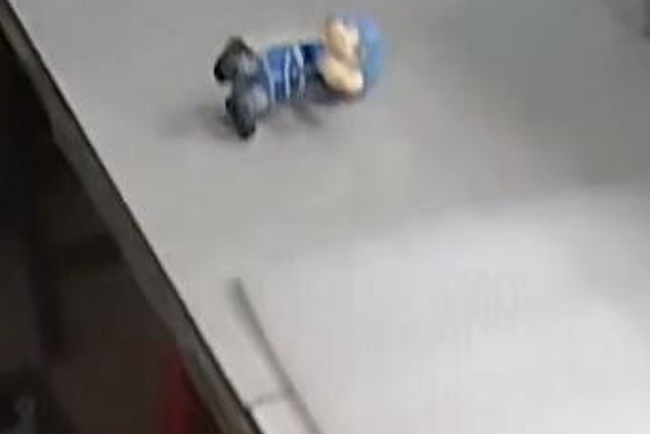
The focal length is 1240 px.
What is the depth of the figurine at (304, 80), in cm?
43.1
